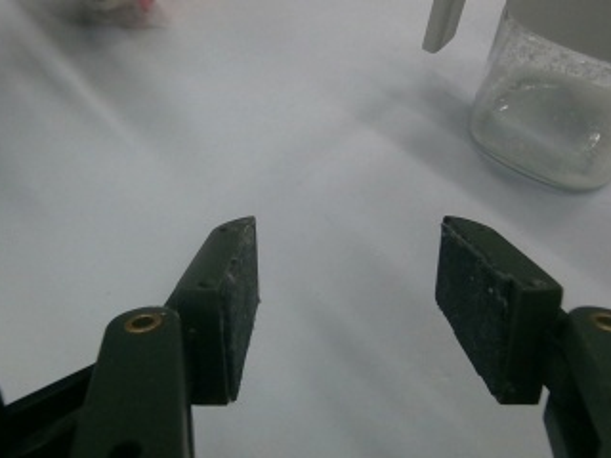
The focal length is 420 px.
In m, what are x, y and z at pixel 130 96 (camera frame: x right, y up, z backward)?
(-0.107, 0.082, -0.257)

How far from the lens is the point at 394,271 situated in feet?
0.58

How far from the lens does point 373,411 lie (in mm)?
149

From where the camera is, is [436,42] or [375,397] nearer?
[375,397]

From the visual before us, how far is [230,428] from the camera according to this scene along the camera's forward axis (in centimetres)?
15.1

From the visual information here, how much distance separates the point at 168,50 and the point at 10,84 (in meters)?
0.10

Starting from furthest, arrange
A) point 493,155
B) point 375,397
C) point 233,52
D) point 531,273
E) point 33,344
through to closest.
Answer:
point 233,52 → point 493,155 → point 33,344 → point 375,397 → point 531,273

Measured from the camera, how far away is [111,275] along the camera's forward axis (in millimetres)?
191

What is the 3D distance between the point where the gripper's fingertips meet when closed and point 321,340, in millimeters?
65

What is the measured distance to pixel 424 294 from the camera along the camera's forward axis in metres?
0.17

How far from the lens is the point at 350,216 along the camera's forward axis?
0.20 m

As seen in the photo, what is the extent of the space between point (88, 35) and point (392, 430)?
1.043 feet

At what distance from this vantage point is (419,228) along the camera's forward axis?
0.19 meters

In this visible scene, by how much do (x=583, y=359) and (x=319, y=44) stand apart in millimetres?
249

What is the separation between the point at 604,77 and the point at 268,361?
0.531ft

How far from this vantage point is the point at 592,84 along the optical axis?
14.9 centimetres

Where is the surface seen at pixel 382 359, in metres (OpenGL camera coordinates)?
(0.030, -0.050, -0.158)

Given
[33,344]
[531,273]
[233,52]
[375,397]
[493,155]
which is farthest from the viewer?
[233,52]

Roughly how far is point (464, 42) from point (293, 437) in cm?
24.1

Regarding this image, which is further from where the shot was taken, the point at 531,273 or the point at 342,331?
the point at 342,331

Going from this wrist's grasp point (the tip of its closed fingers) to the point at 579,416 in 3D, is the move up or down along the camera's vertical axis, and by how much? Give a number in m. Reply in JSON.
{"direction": "down", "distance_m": 0.022}

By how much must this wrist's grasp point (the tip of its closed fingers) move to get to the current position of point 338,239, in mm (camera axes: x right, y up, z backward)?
(4, 2, -77)

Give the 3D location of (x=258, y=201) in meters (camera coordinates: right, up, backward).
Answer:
(-0.023, 0.014, -0.205)

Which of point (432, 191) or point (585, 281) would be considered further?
point (432, 191)

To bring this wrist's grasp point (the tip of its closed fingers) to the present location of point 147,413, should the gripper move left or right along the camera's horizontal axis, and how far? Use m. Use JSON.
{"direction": "left", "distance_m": 0.031}

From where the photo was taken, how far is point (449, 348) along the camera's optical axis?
0.518 ft

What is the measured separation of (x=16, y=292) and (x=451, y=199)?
0.675ft
